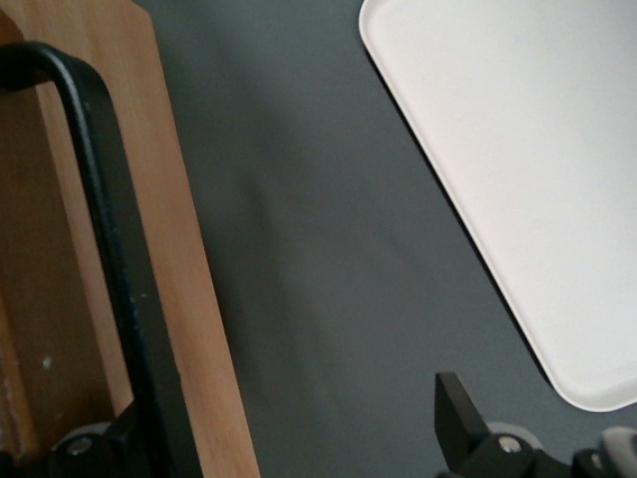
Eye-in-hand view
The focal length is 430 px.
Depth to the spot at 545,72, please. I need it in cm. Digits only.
32.8
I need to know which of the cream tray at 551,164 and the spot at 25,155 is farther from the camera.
cream tray at 551,164
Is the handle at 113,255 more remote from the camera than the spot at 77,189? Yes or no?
No.
